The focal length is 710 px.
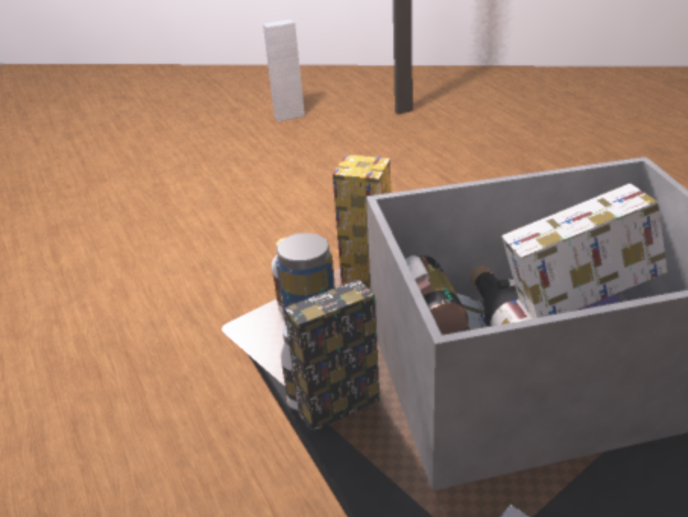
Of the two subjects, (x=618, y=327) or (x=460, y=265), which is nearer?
(x=618, y=327)

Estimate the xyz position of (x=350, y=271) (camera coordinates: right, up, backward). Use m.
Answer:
(0.010, -0.021, -1.106)

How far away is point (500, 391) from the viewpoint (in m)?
0.72

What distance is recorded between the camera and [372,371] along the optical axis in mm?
877

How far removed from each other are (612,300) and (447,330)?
28.9 centimetres

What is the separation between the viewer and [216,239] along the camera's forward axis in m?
2.81

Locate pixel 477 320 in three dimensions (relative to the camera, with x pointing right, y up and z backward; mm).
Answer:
(173, -80, -901)

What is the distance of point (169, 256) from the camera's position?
2.73m

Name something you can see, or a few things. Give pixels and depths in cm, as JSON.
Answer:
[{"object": "box", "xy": [353, 212], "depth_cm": 104.3}]

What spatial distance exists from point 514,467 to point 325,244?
378 millimetres

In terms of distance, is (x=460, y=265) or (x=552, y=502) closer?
(x=552, y=502)

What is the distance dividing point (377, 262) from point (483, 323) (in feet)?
0.52

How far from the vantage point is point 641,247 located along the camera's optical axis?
0.78 m

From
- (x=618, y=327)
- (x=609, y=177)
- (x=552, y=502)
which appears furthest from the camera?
(x=609, y=177)

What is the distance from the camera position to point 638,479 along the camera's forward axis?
0.78 meters

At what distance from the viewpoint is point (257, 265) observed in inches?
104.12

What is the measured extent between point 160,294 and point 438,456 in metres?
1.93

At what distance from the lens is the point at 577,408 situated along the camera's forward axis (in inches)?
29.92
